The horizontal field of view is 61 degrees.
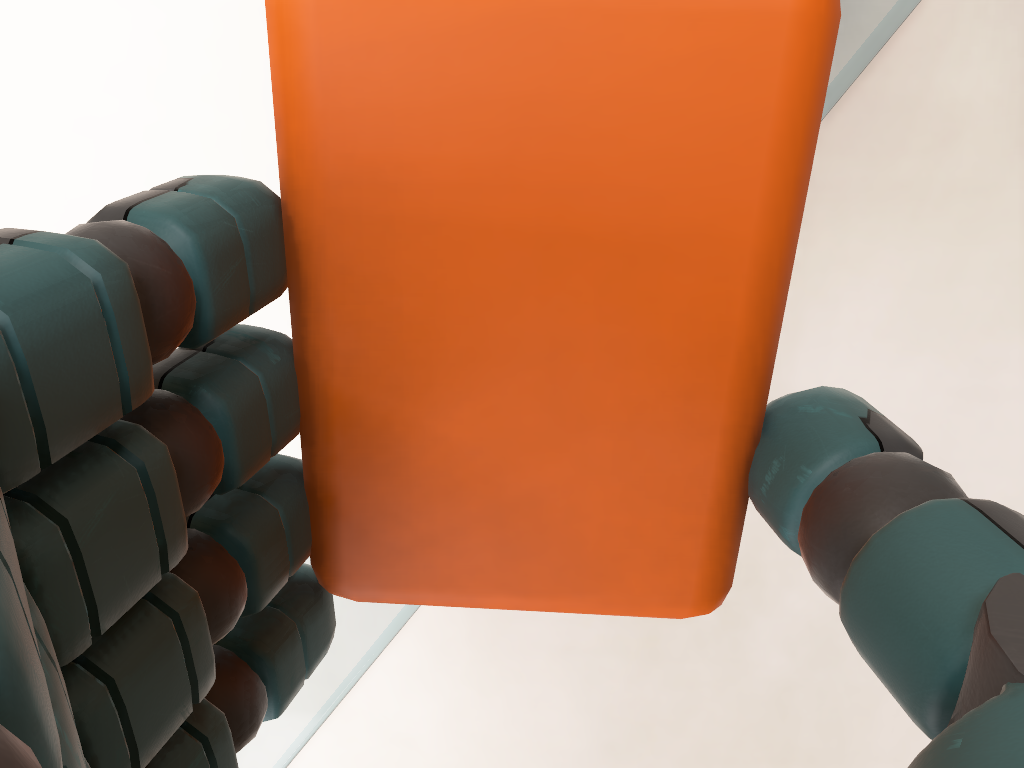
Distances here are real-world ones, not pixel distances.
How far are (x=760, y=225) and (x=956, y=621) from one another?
65 millimetres

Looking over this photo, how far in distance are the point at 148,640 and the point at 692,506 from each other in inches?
3.79

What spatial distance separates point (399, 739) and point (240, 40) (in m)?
0.30

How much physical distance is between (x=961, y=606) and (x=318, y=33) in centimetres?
12.2

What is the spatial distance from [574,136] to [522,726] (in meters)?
0.32

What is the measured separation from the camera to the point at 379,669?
370 millimetres

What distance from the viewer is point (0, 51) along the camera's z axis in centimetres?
24.2

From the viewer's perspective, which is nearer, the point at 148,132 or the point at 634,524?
the point at 634,524

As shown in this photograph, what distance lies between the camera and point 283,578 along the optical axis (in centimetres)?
16.9

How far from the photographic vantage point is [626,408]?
0.15m

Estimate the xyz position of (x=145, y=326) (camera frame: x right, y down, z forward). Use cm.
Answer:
(-5.2, -0.8, 12.3)

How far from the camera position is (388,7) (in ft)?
0.42

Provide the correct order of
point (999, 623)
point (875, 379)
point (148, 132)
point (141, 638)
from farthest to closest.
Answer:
point (875, 379)
point (148, 132)
point (141, 638)
point (999, 623)

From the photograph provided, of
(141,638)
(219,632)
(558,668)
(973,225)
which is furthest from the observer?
(558,668)

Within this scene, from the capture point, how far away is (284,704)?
177mm

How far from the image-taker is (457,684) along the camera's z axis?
0.38 metres

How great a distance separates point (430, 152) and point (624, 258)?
3.6cm

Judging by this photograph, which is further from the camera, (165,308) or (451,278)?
(451,278)

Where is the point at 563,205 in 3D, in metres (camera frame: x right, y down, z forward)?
(0.008, -0.029, 0.139)

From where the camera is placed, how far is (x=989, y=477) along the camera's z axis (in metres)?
0.32

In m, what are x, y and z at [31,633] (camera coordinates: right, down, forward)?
(-0.040, 0.021, 0.071)

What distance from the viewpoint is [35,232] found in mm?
116
